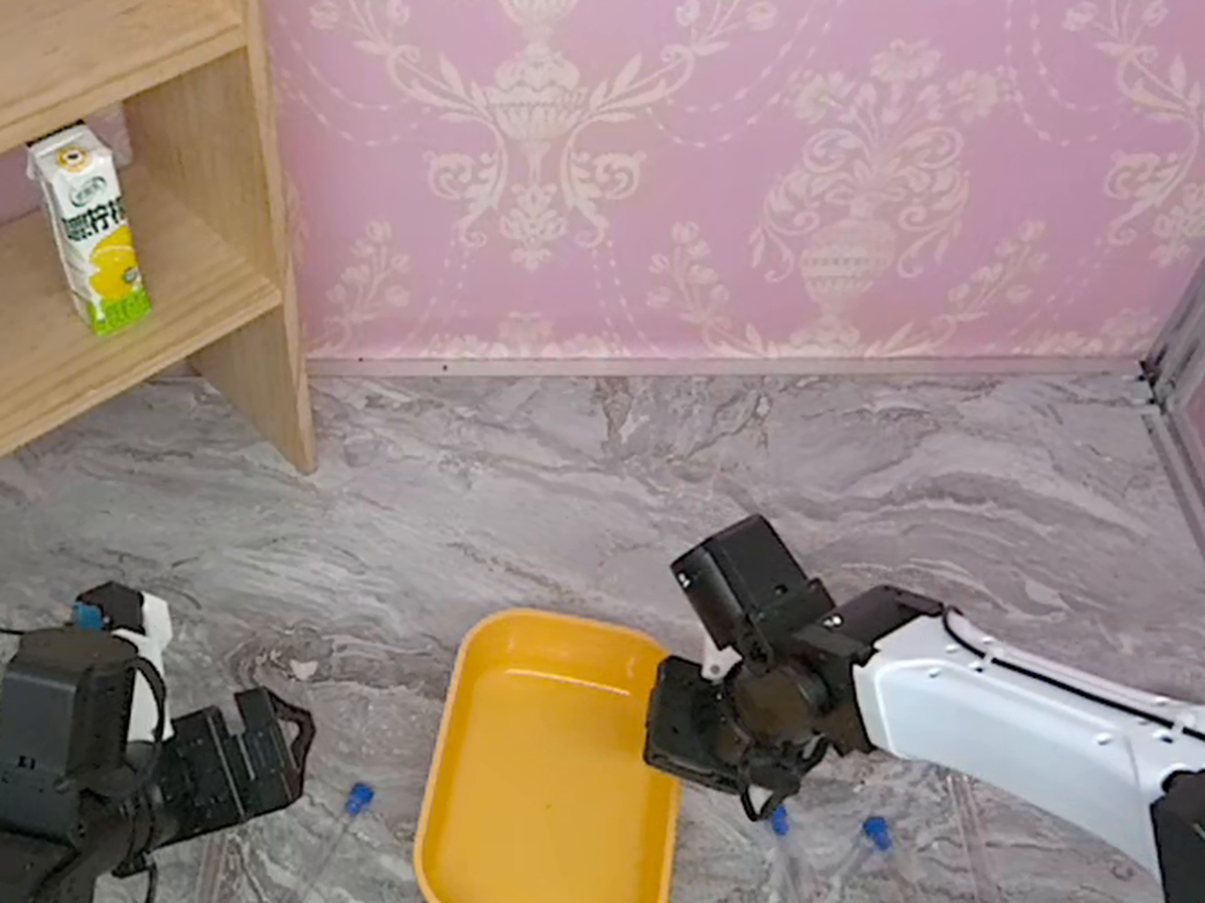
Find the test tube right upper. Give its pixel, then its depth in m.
(877, 829), 0.952 m
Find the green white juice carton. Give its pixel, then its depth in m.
(77, 174), 0.867 m
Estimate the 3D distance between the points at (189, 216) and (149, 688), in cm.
49.8
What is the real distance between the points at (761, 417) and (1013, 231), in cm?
26.3
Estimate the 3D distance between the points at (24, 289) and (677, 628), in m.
0.558
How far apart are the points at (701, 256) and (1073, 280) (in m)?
0.338
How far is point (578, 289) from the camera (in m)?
1.198
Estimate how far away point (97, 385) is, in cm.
93.5
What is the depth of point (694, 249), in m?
1.162
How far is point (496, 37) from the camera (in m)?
1.001
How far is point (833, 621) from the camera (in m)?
0.697
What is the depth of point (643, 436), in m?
1.189
